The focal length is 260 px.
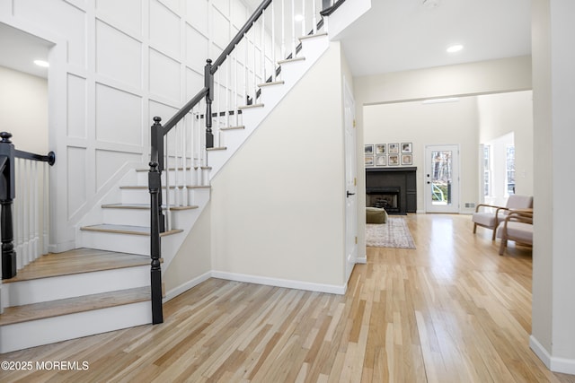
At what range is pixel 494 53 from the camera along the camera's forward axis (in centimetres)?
302

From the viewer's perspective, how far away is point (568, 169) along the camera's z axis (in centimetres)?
140

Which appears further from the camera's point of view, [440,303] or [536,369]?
[440,303]

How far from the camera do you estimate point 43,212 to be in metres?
2.37

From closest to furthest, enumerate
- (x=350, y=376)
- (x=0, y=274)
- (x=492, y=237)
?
(x=350, y=376) < (x=0, y=274) < (x=492, y=237)

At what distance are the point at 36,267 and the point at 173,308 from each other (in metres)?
1.06

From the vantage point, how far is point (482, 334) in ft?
5.90

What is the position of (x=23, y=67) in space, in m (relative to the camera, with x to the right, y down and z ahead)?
(-2.80, -1.32, 2.79)

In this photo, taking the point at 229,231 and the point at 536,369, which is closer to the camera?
the point at 536,369

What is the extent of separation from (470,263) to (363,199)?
1.58 metres

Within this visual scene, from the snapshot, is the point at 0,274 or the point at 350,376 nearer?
the point at 350,376

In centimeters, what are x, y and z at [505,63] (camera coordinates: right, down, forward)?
(260, -153, 314)

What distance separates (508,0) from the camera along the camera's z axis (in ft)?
7.07

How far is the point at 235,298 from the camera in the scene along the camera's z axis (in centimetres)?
243

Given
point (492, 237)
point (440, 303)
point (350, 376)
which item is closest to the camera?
point (350, 376)

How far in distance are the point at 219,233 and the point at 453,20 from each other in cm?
309

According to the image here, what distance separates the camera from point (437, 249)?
4.13 m

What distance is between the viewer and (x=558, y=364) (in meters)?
1.42

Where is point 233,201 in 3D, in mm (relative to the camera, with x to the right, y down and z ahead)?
(-593, 108, 2869)

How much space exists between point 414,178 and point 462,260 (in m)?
5.79

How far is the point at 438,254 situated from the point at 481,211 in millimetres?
5270

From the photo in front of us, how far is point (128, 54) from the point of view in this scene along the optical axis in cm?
292

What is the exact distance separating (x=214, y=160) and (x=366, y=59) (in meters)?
2.10
